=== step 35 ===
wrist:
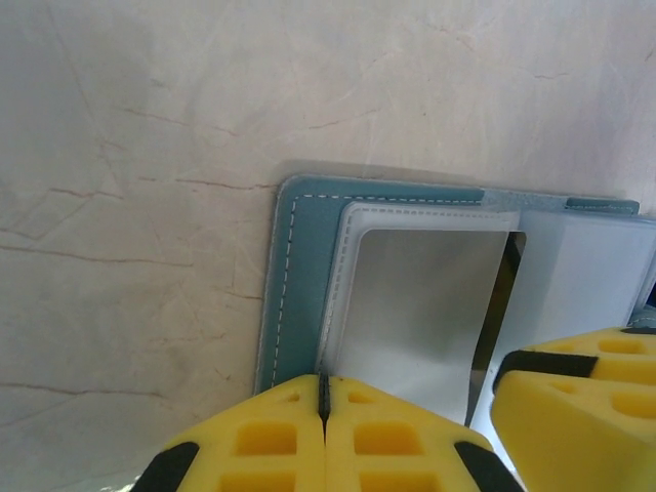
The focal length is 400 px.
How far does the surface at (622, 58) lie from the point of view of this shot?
Around 128 mm
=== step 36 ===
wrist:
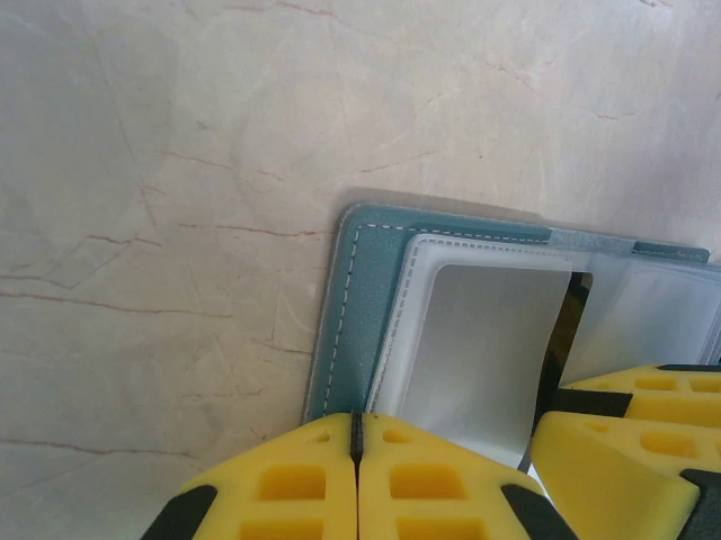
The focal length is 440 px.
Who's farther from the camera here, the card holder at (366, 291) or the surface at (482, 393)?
The surface at (482, 393)
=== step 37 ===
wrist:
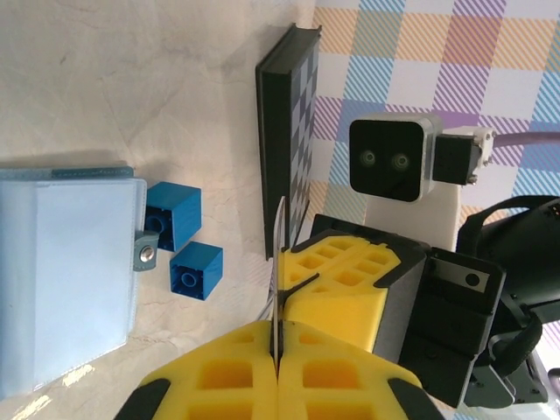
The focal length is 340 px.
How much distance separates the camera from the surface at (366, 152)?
Around 183 mm
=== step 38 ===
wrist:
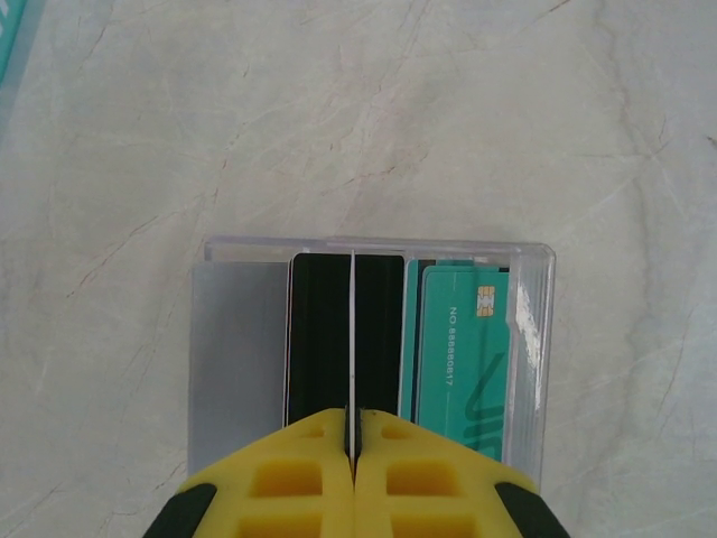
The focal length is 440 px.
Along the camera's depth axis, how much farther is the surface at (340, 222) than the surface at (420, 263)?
Around 57 mm
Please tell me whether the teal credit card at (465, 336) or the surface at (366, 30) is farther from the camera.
The surface at (366, 30)
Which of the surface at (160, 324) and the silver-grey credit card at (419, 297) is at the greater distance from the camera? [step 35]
The silver-grey credit card at (419, 297)
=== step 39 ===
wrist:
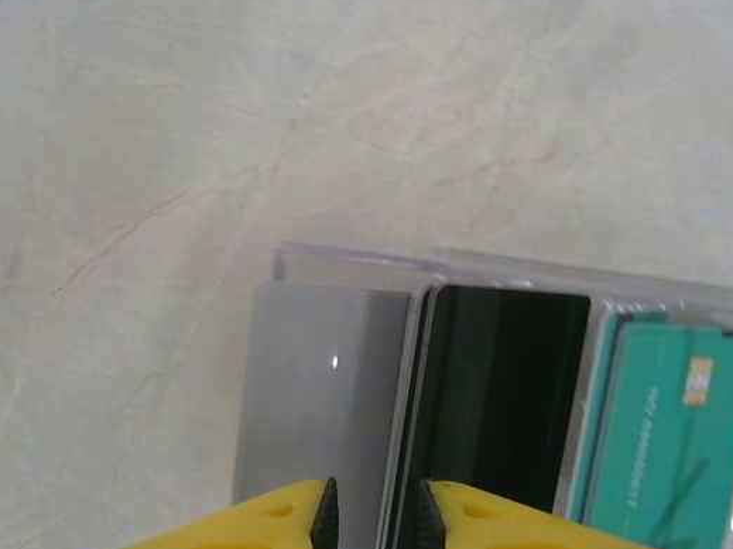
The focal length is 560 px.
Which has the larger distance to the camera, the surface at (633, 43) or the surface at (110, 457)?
The surface at (110, 457)
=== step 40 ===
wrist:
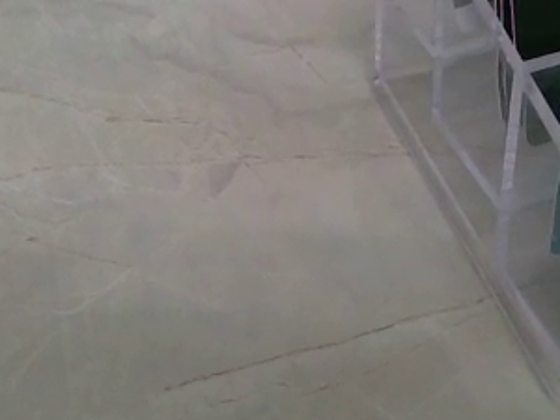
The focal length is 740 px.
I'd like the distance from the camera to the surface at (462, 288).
Around 167 mm
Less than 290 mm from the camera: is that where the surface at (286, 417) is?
Yes
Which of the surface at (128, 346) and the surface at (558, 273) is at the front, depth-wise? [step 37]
The surface at (558, 273)
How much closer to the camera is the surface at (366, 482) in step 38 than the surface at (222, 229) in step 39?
133 mm
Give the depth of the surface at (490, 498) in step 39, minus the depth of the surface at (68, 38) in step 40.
-123 mm
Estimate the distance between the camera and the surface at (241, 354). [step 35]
Around 84 mm
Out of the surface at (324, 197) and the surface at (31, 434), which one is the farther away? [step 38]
The surface at (31, 434)
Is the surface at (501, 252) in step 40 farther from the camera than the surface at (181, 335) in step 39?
No
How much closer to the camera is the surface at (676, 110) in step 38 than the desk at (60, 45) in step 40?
39 mm
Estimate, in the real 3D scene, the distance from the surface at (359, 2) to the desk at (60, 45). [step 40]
Around 88 mm
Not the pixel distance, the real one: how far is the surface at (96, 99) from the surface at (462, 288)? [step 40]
Around 104 mm
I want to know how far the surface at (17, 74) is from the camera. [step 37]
Around 135 mm
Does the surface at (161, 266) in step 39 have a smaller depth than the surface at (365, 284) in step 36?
No
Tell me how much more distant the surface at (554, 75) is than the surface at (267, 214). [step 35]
Around 34 mm
